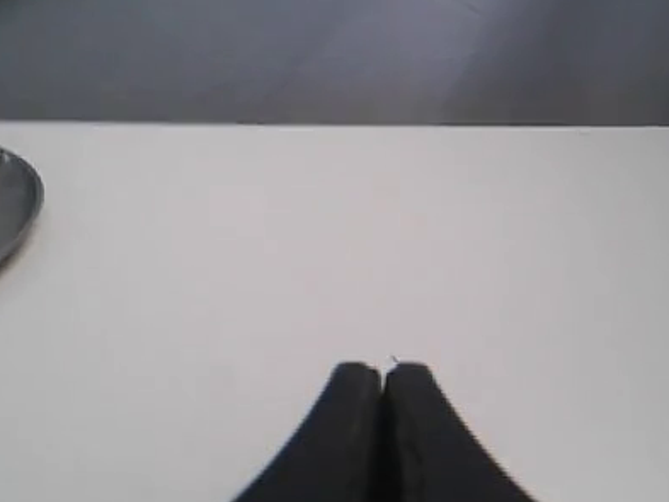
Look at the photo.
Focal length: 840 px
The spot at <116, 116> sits 1185 millimeters from the camera.
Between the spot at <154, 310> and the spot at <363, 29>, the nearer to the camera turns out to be the spot at <154, 310>.
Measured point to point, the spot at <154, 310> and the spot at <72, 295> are 51 millimeters apart.
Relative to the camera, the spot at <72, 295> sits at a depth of 482 millimeters.
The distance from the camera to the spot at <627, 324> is 452 millimeters.
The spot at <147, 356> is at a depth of 435 millimeters.
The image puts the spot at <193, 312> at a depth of 467 millimeters.
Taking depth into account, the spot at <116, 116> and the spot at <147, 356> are 815 millimeters apart.
